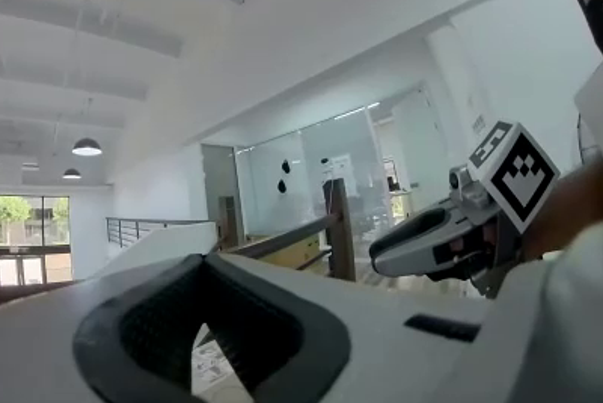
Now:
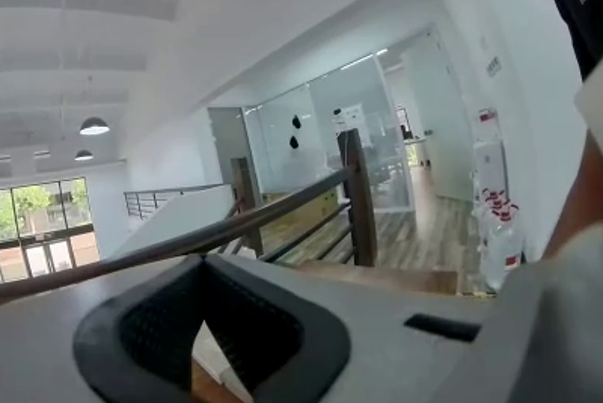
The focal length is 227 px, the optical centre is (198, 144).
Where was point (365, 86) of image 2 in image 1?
[355, 137]
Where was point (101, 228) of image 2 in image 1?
[78, 251]
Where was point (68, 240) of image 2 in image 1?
[43, 258]
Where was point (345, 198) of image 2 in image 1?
[327, 245]
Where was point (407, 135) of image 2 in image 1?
[394, 186]
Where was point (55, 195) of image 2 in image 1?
[35, 209]
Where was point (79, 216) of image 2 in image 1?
[56, 235]
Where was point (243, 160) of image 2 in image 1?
[230, 199]
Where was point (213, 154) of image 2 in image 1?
[201, 190]
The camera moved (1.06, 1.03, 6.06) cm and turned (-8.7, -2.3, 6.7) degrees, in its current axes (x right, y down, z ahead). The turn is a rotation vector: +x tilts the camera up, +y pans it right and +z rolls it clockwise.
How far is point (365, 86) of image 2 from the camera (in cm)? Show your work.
In image 1: (355, 137)
Lens distortion: too large to triangulate
Depth ≈ 306.2 cm
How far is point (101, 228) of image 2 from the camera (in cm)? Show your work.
In image 1: (78, 251)
Lens distortion: too large to triangulate
Depth ≈ 643.2 cm
